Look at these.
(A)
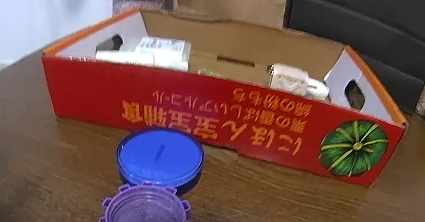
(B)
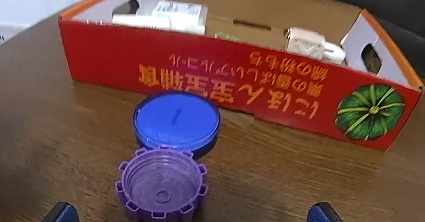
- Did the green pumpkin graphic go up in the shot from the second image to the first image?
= no
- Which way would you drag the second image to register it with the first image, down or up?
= down
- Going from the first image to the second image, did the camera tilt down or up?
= down
